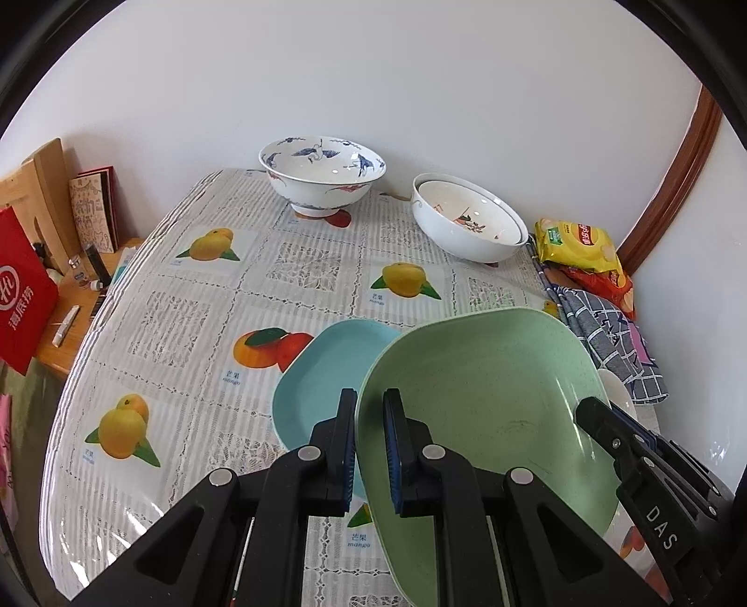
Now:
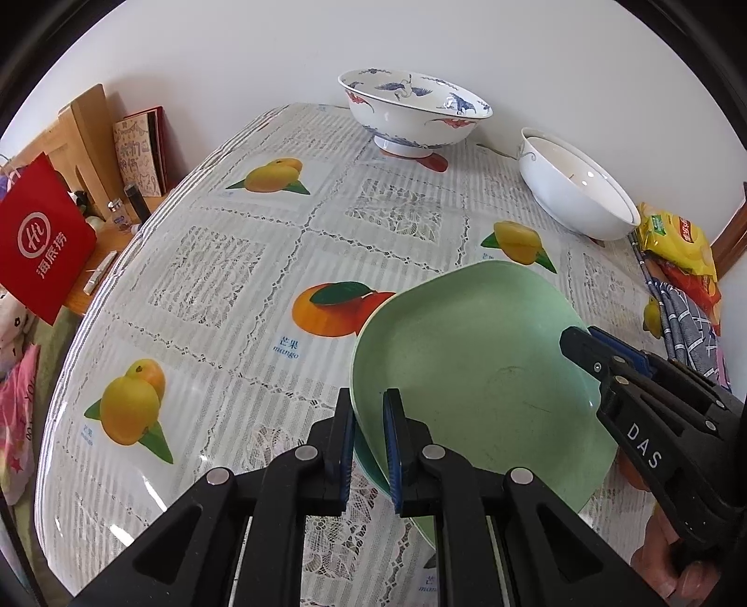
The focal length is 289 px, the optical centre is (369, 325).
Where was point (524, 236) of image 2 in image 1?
[409, 273]
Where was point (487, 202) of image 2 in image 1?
[382, 249]
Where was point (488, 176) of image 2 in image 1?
[386, 224]
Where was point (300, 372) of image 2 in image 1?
[242, 394]
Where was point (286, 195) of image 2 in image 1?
[222, 263]
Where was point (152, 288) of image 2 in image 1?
[129, 341]
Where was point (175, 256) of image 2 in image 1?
[144, 315]
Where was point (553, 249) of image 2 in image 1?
[437, 279]
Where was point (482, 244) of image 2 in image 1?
[372, 286]
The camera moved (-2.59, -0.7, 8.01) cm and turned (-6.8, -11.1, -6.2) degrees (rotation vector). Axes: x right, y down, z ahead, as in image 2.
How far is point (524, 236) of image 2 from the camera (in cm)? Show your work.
In image 1: (409, 273)
Lens distortion: too large to triangulate
Depth ≈ 24.0 cm
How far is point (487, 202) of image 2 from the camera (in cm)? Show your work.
In image 1: (382, 249)
Lens distortion: too large to triangulate
Depth ≈ 27.0 cm
